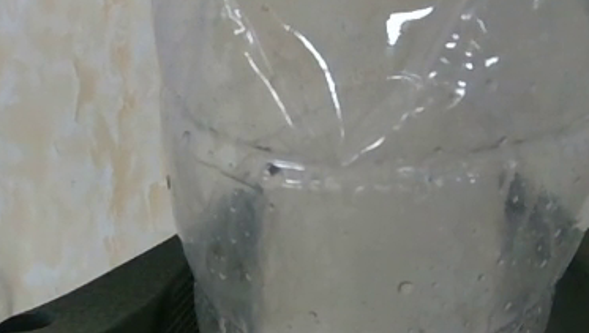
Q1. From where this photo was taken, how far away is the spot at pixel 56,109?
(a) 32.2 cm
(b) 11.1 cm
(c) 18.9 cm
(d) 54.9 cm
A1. (a)

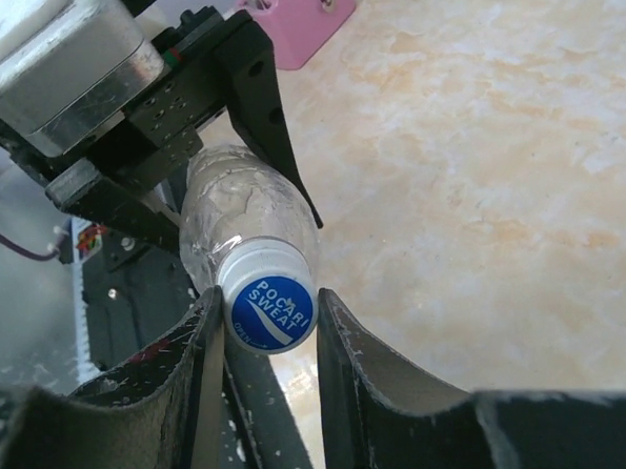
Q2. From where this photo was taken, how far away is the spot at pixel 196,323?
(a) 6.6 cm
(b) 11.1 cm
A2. (b)

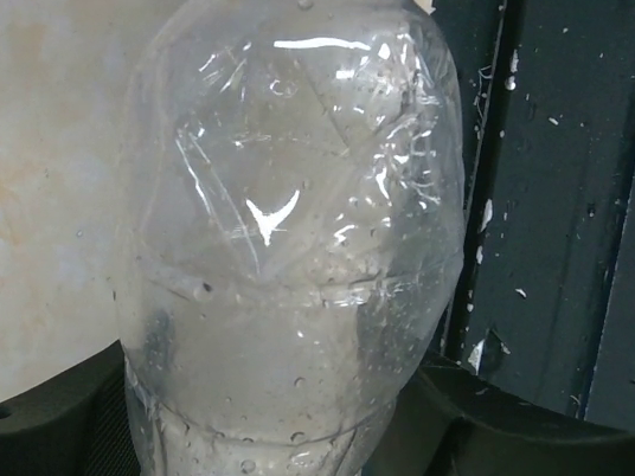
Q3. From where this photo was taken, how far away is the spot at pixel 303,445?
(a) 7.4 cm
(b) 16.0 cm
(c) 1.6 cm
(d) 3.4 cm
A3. (a)

